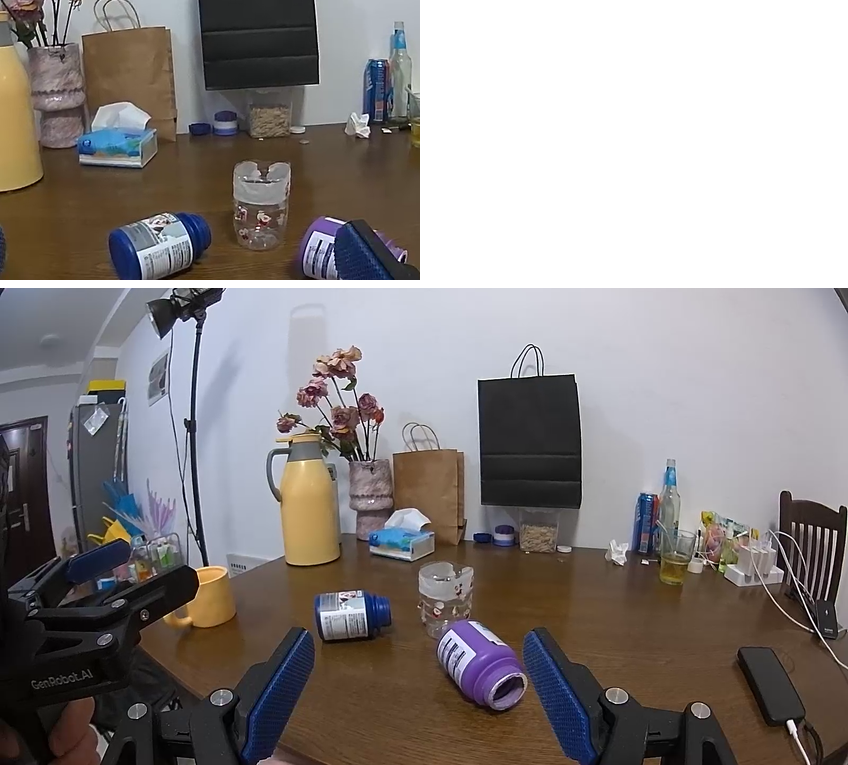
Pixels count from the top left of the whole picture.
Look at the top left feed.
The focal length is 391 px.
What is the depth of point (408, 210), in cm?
45.0
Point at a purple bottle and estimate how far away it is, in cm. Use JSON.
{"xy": [323, 256], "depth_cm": 31.7}
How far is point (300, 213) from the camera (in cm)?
48.7
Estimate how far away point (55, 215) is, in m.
0.53
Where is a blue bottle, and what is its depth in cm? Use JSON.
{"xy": [159, 250], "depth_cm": 34.5}
